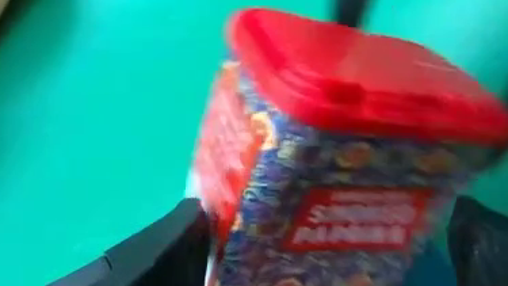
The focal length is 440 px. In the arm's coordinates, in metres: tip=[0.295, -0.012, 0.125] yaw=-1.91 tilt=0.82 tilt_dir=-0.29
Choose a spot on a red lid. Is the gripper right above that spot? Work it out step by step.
Red lid: at (356, 82)
Where the gripper would land: (327, 221)
Gap right in the picture ≈ 0.006 m
Gap up in the picture ≈ 0.016 m
Picture right, in the arm's axes = (cos(yaw), sin(yaw)) = (cos(-1.91), sin(-1.91)) = (-0.333, -0.943)
Picture up, in the arm's axes = (-sin(yaw), cos(yaw)) = (0.943, -0.333)
Move = gap right * picture right + gap up * picture up = 0.006 * (-0.333, -0.943) + 0.016 * (0.943, -0.333) = (0.013, -0.011) m
Goal = tip + move = (0.295, -0.012) + (0.013, -0.011) = (0.308, -0.023) m
Distance to move = sqrt(0.013^2 + (-0.011)^2) = 0.017 m
Lined up (within 0.02 m)? 0.017 < 0.02, so yes
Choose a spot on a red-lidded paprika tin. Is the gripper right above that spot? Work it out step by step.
Red-lidded paprika tin: at (354, 128)
Where the gripper would land: (327, 221)
Gap right in the picture ≈ 0.005 m
Gap up in the picture ≈ 0.007 m
Picture right, in the arm's axes = (cos(yaw), sin(yaw)) = (cos(-1.91), sin(-1.91)) = (-0.333, -0.943)
Picture up, in the arm's axes = (-sin(yaw), cos(yaw)) = (0.943, -0.333)
Move = gap right * picture right + gap up * picture up = 0.005 * (-0.333, -0.943) + 0.007 * (0.943, -0.333) = (0.005, -0.007) m
Goal = tip + move = (0.295, -0.012) + (0.005, -0.007) = (0.300, -0.019) m
Distance to move = sqrt(0.005^2 + (-0.007)^2) = 0.009 m
Lined up (within 0.02 m)? 0.009 < 0.02, so yes
